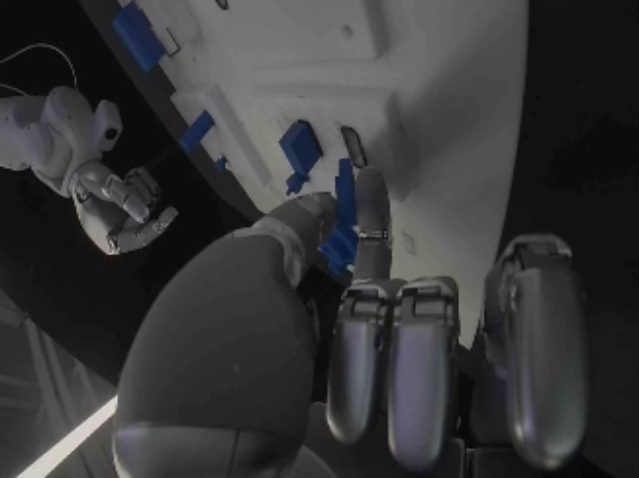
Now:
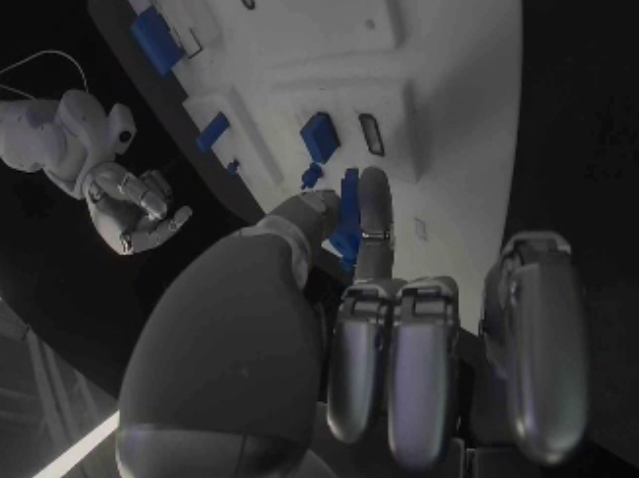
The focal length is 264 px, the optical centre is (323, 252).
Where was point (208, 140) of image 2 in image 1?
[196, 136]
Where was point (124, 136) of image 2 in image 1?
[110, 133]
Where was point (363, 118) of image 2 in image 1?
[345, 130]
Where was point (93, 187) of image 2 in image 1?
[78, 186]
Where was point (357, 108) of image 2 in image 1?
[338, 120]
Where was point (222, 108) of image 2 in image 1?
[206, 107]
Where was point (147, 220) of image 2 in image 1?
[133, 221]
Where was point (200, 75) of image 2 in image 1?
[185, 71]
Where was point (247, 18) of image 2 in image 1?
[223, 18]
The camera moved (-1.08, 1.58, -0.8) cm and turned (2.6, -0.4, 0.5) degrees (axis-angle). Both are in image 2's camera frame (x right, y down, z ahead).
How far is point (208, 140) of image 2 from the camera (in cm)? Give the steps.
Same point in image 1: (196, 136)
Lens distortion: too large to triangulate
Estimated depth ≈ 24.8 cm
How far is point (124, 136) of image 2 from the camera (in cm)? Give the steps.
Same point in image 1: (110, 133)
Lens distortion: too large to triangulate
Estimated depth ≈ 32.4 cm
